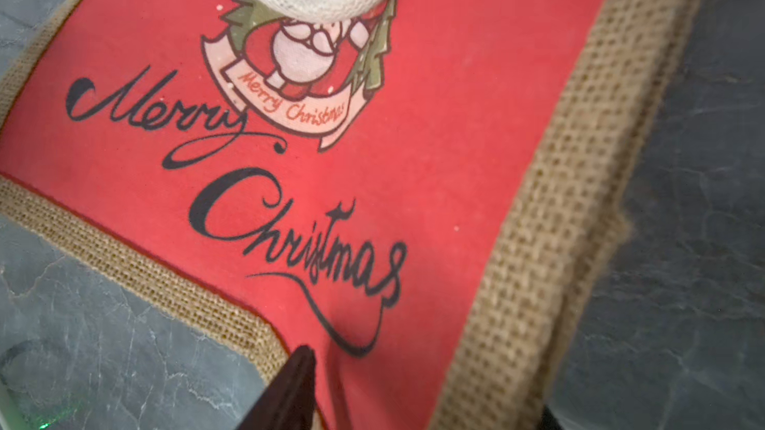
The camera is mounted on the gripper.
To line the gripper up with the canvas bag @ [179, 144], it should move 88 mm left and 33 mm up.
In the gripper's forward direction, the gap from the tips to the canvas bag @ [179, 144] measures 68 mm.
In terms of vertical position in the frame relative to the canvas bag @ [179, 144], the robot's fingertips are further down.
